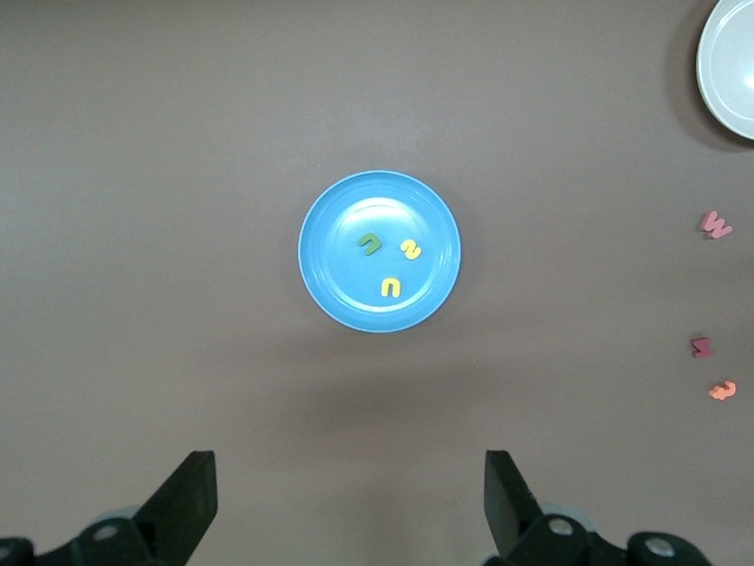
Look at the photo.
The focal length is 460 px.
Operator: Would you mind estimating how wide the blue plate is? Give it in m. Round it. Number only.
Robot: 0.20
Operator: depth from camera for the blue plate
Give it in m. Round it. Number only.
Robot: 0.58
